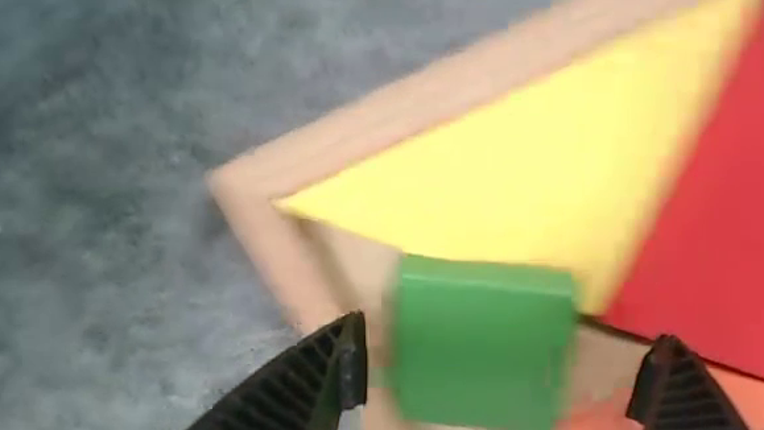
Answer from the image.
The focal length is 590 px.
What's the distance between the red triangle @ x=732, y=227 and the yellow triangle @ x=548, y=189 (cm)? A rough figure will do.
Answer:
Approximately 4 cm.
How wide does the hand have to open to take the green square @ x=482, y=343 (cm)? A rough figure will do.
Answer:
Approximately 4 cm.
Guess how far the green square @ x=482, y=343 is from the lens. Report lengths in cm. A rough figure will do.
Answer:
Approximately 12 cm.
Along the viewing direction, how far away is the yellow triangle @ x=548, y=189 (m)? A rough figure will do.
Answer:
Approximately 0.12 m.
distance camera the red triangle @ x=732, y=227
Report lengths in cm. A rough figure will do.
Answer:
Approximately 12 cm.
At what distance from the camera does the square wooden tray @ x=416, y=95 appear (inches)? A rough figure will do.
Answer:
Approximately 4 in.
